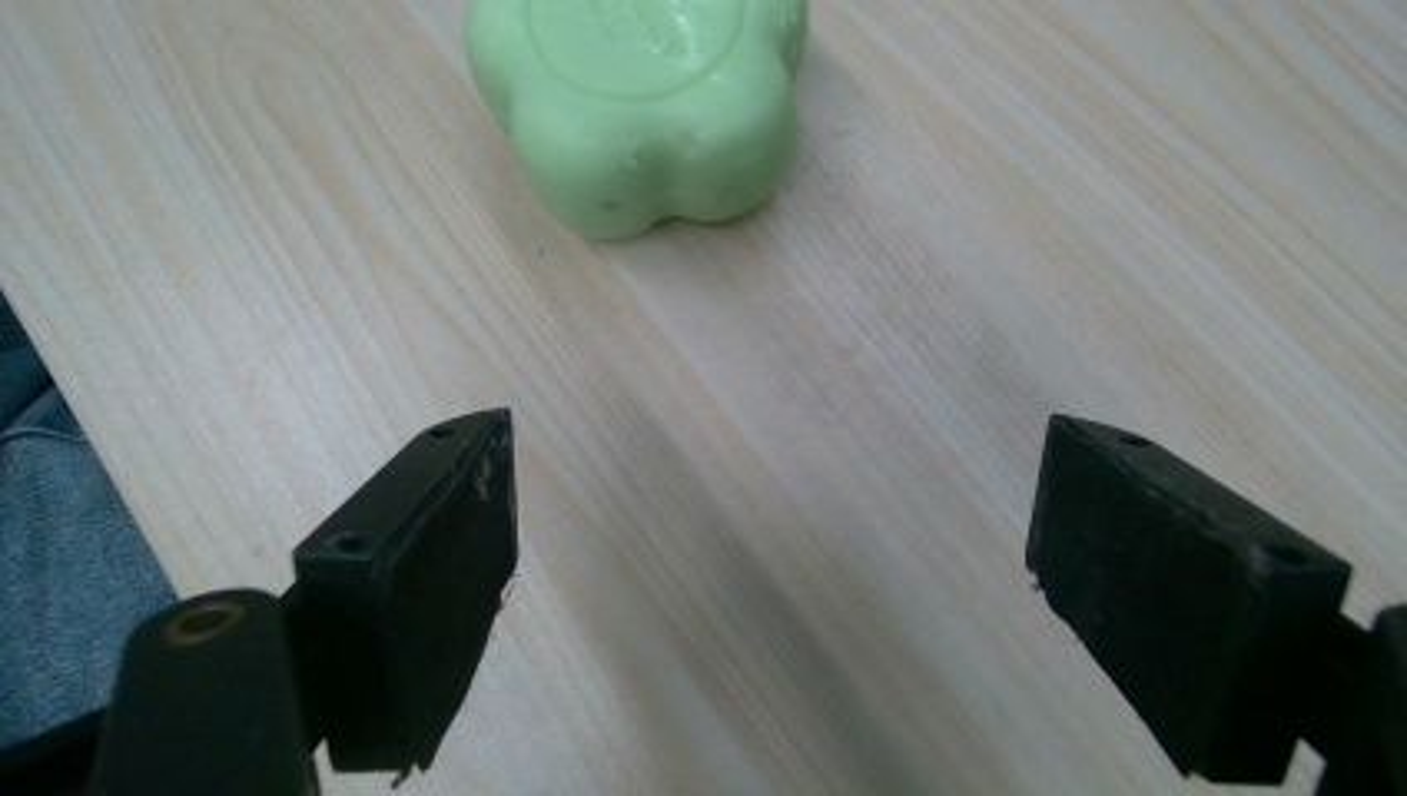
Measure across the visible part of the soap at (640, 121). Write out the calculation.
True span ≈ 5.2 cm
Edge pixels: (502, 121), (794, 121)
Apparent span = 794 − 502 = 292 px
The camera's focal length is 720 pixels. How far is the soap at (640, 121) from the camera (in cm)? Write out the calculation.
Distance = focal length × true span ÷ apparent span = 720 × 5.2 ÷ 292 = 12.8 cm
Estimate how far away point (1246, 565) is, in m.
0.063
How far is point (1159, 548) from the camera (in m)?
0.073
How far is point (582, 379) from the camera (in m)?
0.147
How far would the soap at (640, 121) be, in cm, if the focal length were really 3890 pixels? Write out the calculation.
Distance = focal length × true span ÷ apparent span = 3890 × 5.2 ÷ 292 = 69.3 cm
